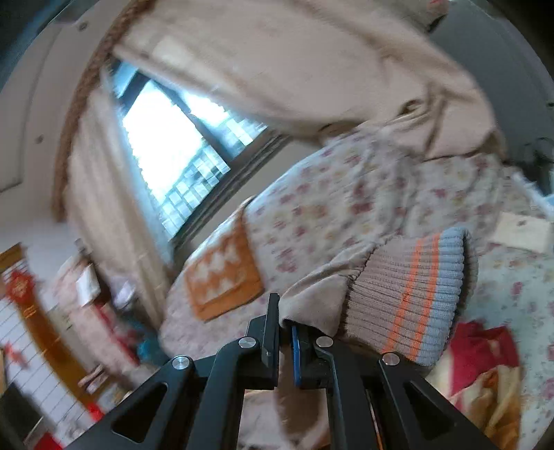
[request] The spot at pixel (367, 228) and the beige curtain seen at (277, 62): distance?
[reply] Close to 62.4 cm.
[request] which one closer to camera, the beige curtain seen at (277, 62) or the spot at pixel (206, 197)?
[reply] I'd say the beige curtain seen at (277, 62).
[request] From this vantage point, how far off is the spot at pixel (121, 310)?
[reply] Close to 117.9 cm.
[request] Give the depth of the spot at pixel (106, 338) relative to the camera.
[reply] It's roughly 104.5 cm from the lens.
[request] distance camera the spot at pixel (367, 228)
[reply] That's 48.0 cm.
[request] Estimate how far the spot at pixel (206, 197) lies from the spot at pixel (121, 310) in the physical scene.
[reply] Just about 104.7 cm.
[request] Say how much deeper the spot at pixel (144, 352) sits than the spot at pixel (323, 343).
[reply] Roughly 98.6 cm.
